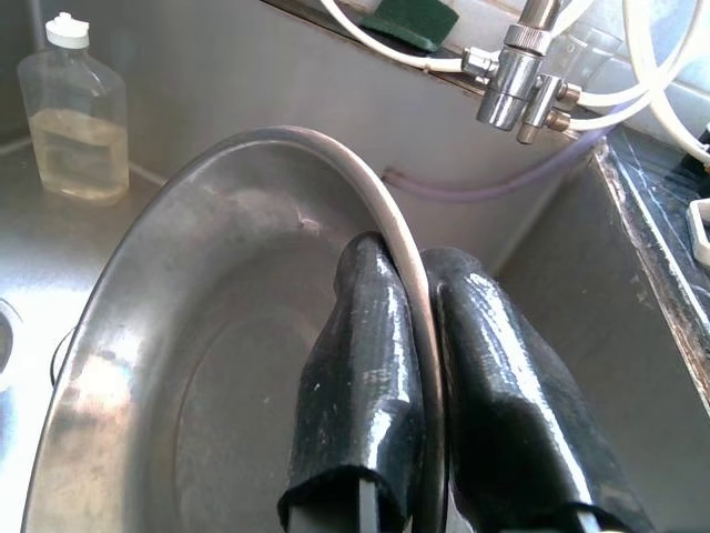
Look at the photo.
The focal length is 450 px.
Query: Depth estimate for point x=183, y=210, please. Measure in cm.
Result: ~17.7cm
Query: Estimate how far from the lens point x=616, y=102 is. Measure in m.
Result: ~0.260m
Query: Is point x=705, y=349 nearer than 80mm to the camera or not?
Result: no
